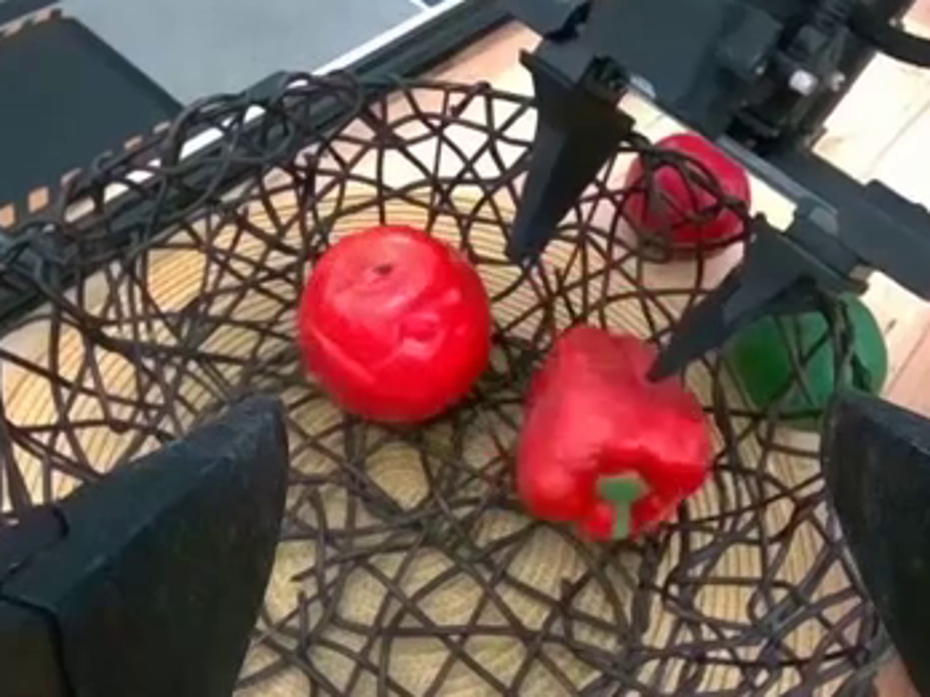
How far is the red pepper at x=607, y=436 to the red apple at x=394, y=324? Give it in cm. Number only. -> 9.1
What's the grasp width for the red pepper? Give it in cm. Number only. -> 7.3
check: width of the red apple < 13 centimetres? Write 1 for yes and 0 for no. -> 1
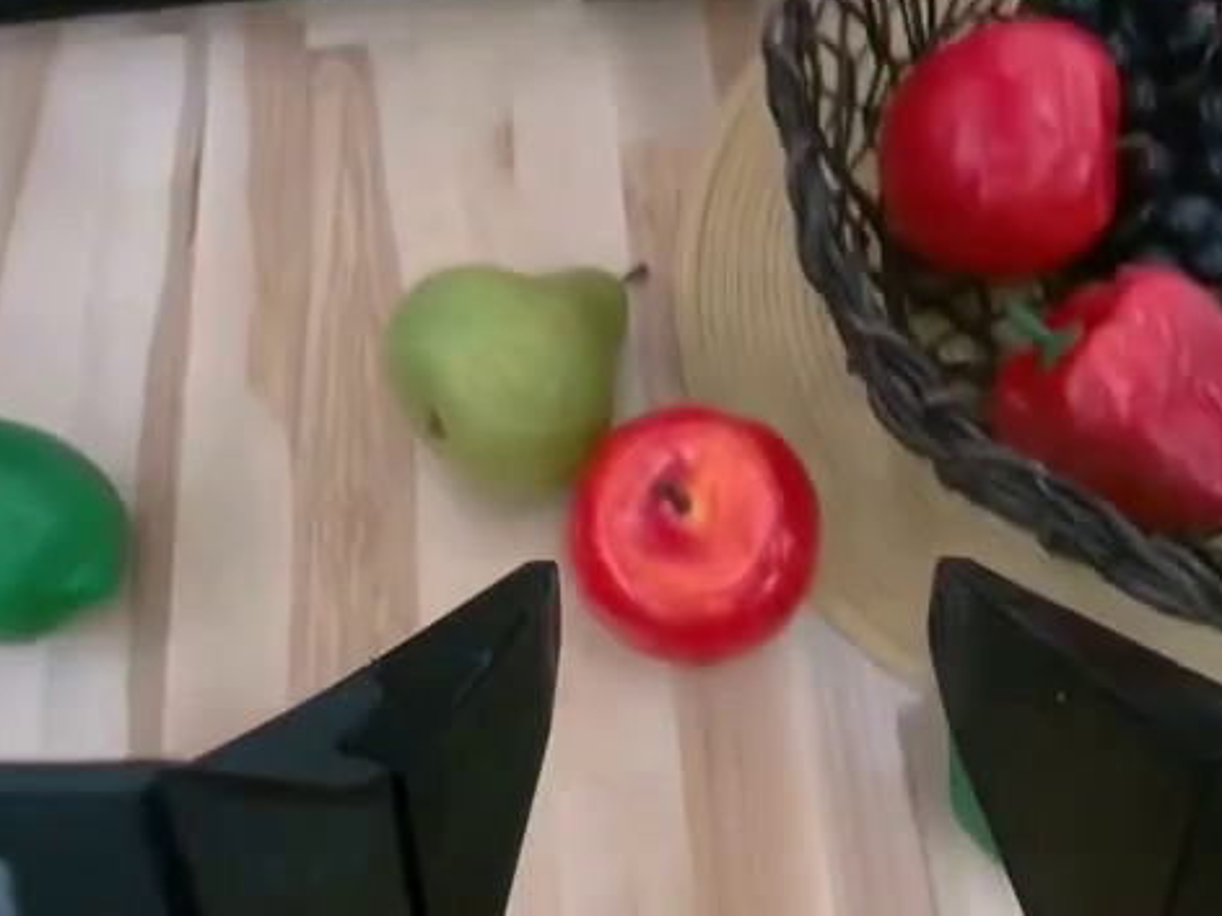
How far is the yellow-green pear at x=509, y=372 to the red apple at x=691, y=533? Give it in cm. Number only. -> 7.2
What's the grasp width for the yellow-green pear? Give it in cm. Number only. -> 7.1
